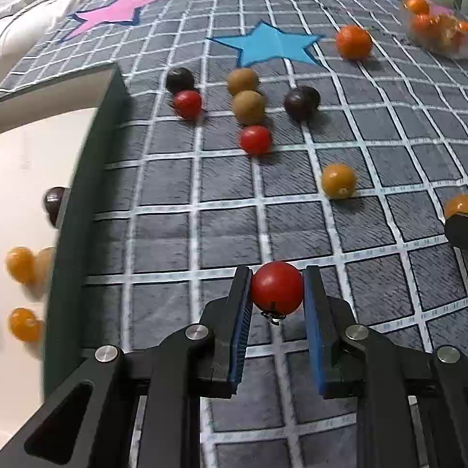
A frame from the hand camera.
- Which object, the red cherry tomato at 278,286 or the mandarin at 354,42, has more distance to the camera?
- the mandarin
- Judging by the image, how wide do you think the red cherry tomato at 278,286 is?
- 2.2 centimeters
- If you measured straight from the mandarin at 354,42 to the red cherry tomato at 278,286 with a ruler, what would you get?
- 25.8 centimeters
